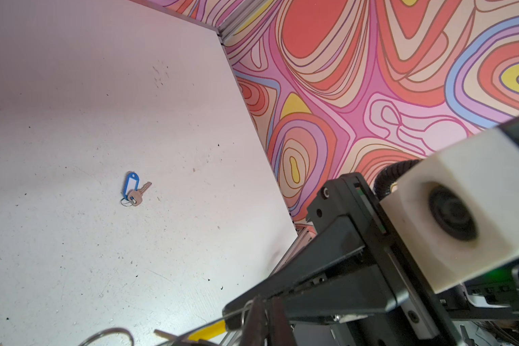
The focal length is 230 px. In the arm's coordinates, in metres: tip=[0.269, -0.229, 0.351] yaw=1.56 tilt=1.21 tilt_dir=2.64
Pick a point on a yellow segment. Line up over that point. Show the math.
Yellow segment: at (215, 329)
Where the gripper would land: (228, 315)
Gap right in the image ≈ 0.004 m
Gap up in the image ≈ -0.005 m
Image right, in the arm's axes = (cos(yaw), sin(yaw)) = (cos(1.56), sin(1.56)) = (0.011, 1.000)
Image up, in the arm's axes = (-sin(yaw), cos(yaw)) = (-1.000, 0.011)
Move = gap right × image right + gap up × image up = 0.004 × (0.011, 1.000) + (-0.005) × (-1.000, 0.011) = (0.005, 0.004) m
Target = tip + move = (0.269, -0.229) + (0.005, 0.004) = (0.274, -0.225) m
Distance to move = √(0.005² + 0.004²) = 0.006 m
Lined up to begin with (within 0.02 m)? 0.006 < 0.02, so yes
